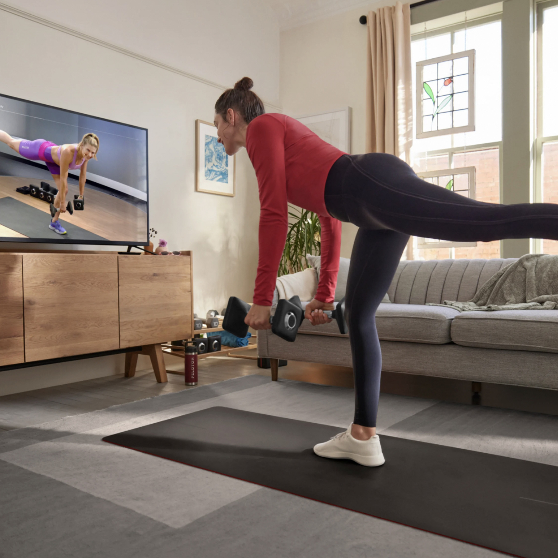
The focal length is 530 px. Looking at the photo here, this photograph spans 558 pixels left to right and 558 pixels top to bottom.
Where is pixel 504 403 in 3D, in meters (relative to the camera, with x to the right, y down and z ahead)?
(1.15, 0.63, 2.71)

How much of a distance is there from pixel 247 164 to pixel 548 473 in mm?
3832

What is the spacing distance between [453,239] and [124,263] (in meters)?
2.27

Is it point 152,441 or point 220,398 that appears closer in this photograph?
point 152,441

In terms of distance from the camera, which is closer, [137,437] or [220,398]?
[137,437]

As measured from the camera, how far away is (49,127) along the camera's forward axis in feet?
10.0

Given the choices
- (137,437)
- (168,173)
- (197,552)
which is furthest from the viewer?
(168,173)

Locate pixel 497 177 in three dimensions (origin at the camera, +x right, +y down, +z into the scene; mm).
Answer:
(1794, -831, 4363)

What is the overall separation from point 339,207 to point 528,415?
164 centimetres

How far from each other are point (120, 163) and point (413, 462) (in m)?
2.59

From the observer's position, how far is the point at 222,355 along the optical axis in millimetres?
4031

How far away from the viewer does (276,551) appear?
1.22 m

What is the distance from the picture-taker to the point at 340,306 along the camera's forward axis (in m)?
1.91

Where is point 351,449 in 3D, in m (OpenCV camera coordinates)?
(0.24, 0.56, 1.74)

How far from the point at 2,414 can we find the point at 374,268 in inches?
78.7

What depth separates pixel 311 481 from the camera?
1.60 meters

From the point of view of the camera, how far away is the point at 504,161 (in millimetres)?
4227

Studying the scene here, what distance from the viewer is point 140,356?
385cm

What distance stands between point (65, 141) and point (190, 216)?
4.29 feet

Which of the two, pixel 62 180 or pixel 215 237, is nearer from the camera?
pixel 62 180

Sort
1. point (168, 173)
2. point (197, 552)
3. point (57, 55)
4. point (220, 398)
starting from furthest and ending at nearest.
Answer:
1. point (168, 173)
2. point (57, 55)
3. point (220, 398)
4. point (197, 552)

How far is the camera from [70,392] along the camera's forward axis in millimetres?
3070

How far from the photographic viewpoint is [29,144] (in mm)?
2945
